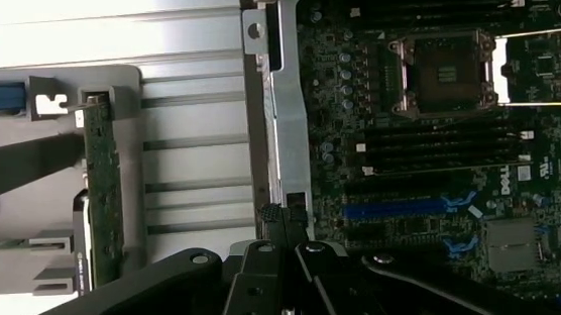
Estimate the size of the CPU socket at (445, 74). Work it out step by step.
Physical size: about 8.2 cm
Opposite edges: (399, 77), (490, 72)
Size in the image = sqrt((490 - 399)^2 + (77 - 72)^2) = 91 px
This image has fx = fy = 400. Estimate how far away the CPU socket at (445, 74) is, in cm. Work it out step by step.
Depth = focal length * physical size / size in the image = 400 * 8.2 / 91 = 36.0 cm
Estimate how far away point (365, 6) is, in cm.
34.2
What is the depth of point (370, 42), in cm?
35.2
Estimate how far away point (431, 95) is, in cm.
35.3
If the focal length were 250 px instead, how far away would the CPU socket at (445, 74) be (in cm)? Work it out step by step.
Depth = focal length * physical size / size in the image = 250 * 8.2 / 91 = 22.5 cm
